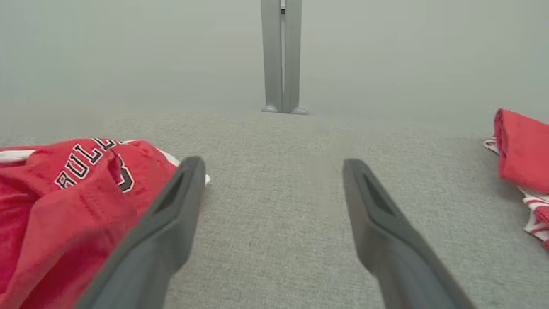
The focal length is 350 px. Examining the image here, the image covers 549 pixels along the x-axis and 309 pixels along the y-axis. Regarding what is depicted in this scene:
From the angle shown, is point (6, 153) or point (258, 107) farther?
point (258, 107)

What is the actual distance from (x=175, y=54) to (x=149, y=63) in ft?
0.239

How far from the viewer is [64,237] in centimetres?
16.6

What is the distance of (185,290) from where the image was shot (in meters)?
0.229

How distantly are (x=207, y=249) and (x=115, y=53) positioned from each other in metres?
0.699

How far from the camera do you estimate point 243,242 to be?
10.25 inches

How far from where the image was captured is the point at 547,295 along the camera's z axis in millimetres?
225

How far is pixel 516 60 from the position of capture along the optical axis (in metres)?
0.632

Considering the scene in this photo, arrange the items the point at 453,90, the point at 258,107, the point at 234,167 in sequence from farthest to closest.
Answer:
the point at 258,107
the point at 453,90
the point at 234,167

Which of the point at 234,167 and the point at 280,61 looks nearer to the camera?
the point at 234,167

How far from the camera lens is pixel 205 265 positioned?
244mm

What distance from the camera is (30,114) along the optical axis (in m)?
0.467

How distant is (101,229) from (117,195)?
0.018 metres

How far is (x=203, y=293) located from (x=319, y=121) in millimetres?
269

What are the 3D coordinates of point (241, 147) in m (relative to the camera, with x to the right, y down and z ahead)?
(-0.035, -0.007, 0.376)

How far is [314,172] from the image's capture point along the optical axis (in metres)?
0.334

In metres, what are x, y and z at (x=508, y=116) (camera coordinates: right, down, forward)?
(0.235, -0.038, 0.355)

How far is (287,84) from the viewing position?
750 mm

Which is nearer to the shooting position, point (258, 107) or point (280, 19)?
point (280, 19)

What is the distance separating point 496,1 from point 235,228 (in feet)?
1.981

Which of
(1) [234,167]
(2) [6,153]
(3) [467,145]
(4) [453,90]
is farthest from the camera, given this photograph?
(4) [453,90]

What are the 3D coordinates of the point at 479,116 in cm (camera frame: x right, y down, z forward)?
(40.2, -7.5, 69.8)

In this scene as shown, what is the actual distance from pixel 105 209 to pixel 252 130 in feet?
0.845
